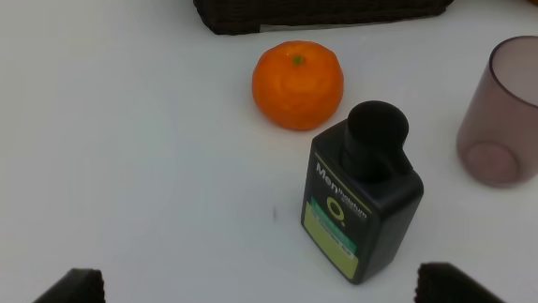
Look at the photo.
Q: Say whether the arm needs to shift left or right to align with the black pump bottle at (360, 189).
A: Right, no doubt.
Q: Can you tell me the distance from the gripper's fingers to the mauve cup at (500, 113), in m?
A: 0.305 m.
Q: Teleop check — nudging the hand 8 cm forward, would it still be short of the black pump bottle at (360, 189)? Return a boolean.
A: True
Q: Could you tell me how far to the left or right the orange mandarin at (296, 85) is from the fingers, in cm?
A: Should be 3.9 cm right.
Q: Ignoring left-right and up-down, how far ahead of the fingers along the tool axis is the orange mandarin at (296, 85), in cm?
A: Something like 31.7 cm.
